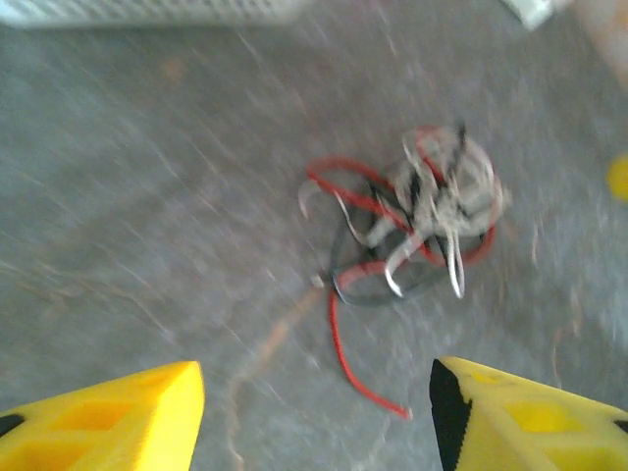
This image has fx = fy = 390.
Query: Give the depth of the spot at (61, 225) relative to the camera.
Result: 19.0cm.
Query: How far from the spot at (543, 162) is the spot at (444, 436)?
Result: 36.9cm or so.
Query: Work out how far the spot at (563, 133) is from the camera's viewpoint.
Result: It's roughly 40.5cm from the lens.
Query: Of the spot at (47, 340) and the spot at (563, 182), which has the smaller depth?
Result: The spot at (47, 340).
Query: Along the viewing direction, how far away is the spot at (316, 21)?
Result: I'd say 31.3cm.
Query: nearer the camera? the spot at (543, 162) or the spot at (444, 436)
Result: That's the spot at (444, 436).
